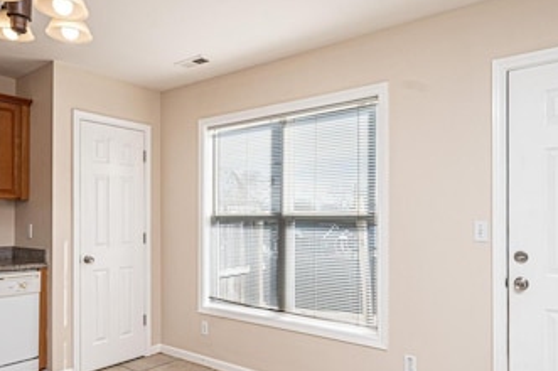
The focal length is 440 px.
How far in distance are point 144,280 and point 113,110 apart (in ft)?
5.32

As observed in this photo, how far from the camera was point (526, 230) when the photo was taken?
2.46 meters

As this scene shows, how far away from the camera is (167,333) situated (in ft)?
13.9

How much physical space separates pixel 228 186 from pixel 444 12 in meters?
2.18

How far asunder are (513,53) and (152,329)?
3.73 m

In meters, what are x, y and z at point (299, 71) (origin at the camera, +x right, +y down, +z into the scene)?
(0.15, -0.86, 3.49)

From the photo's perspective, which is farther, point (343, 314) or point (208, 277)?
point (208, 277)

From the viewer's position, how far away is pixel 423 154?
283 cm

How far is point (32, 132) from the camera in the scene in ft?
12.6

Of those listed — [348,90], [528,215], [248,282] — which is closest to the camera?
[528,215]

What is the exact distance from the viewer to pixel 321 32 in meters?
3.12

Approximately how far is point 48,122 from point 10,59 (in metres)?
0.55

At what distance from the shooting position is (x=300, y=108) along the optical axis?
11.3 feet

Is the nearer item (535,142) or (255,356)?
(535,142)

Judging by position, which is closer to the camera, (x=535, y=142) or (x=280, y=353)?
(x=535, y=142)

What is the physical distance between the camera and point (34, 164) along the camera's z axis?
3.79 m

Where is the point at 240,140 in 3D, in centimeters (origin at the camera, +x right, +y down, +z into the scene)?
(-35, -38, 397)

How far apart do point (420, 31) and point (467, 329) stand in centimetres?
187

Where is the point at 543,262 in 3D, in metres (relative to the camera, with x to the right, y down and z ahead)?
(1.43, 0.43, 2.41)

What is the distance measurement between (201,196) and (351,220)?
59.3 inches

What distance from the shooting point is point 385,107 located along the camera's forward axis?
3005 mm

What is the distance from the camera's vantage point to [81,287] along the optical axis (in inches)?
144

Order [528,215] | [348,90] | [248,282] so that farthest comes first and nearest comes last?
[248,282] → [348,90] → [528,215]
